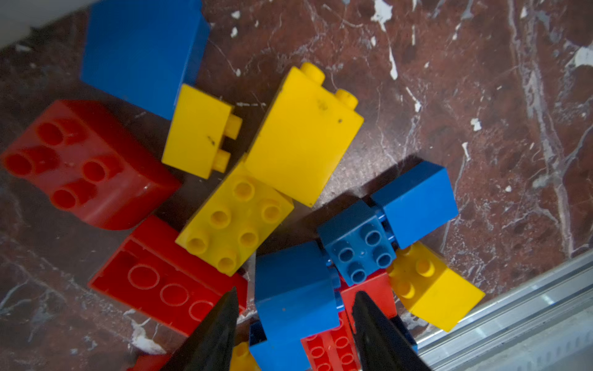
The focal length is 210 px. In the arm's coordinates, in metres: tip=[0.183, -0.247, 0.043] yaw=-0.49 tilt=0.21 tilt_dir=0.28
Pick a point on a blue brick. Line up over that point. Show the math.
Blue brick: at (295, 282)
Going straight down, the gripper lands at: (291, 294)
Gap right in the image ~ 0.002 m
Gap up in the image ~ 0.002 m
Image right, in the arm's axes = (cos(yaw), sin(yaw)) = (cos(-0.49), sin(-0.49)) = (0.882, -0.471)
Image up, in the arm's axes = (-sin(yaw), cos(yaw)) = (0.471, 0.882)
Move = gap right * image right + gap up * image up = 0.002 * (0.882, -0.471) + 0.002 * (0.471, 0.882) = (0.003, 0.001) m
Target = tip + move = (0.183, -0.247) + (0.003, 0.001) = (0.186, -0.246) m
Distance to move = sqrt(0.003**2 + 0.001**2) = 0.003 m
Lined up to begin with (within 0.02 m)? 0.003 < 0.02, so yes
